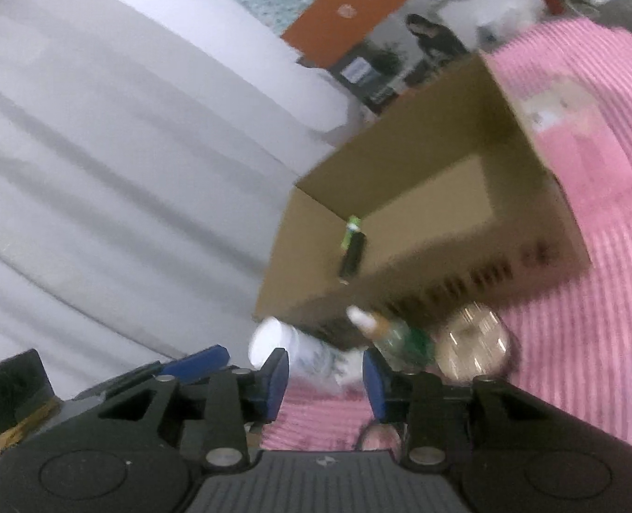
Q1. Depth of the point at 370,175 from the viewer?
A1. roughly 427 mm

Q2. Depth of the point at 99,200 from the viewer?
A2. roughly 1060 mm

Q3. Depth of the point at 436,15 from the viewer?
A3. roughly 861 mm

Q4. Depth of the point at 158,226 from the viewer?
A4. roughly 1192 mm

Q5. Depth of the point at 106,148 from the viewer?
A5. roughly 1103 mm

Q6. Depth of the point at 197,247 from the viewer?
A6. roughly 1285 mm

